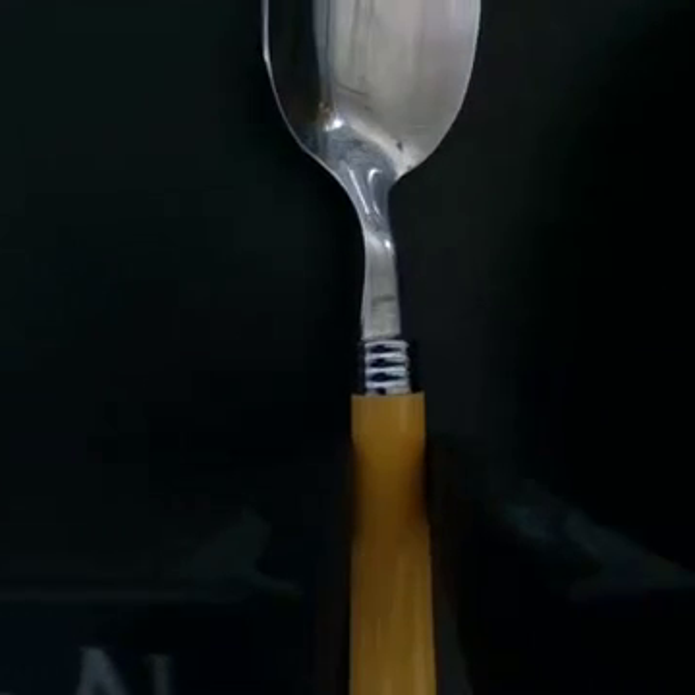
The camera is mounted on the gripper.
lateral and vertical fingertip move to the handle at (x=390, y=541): 0 cm to the left, 1 cm down.
